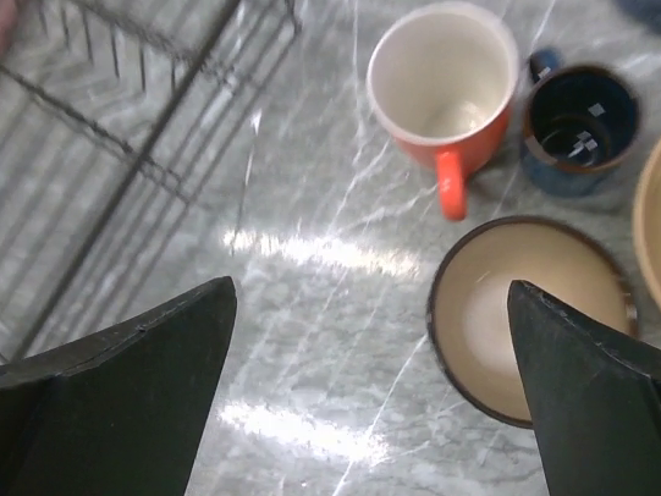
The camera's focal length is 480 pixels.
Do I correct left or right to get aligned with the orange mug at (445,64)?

I'd say right.

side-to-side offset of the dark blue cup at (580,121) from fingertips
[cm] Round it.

Something like 13 cm to the right.

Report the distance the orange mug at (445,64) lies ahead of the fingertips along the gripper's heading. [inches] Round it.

8 in more.

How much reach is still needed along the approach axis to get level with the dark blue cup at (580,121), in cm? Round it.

Looks like 17 cm.

